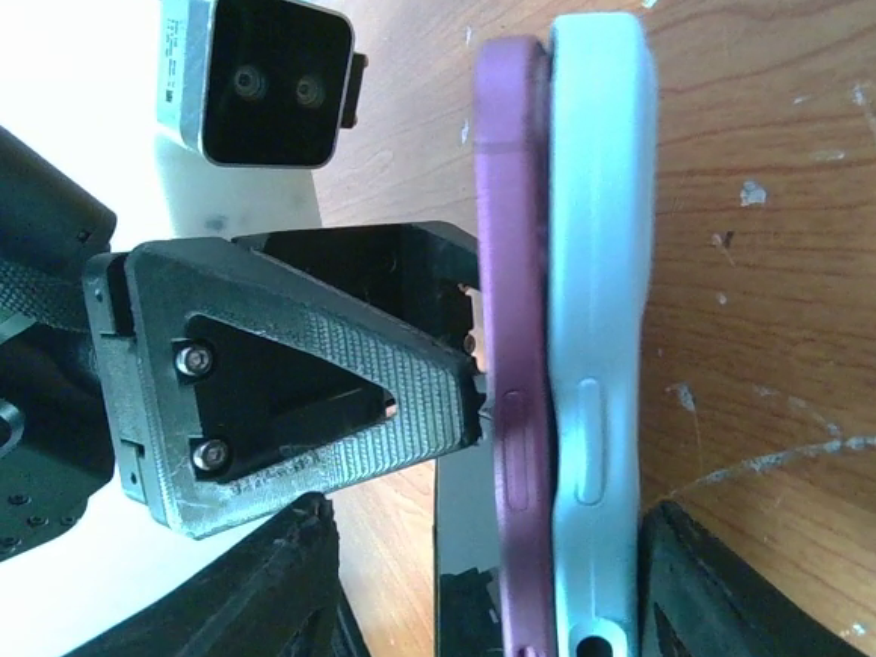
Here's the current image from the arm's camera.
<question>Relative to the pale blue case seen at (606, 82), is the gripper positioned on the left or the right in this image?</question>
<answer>left</answer>
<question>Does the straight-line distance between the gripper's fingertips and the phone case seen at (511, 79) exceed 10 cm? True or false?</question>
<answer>false</answer>
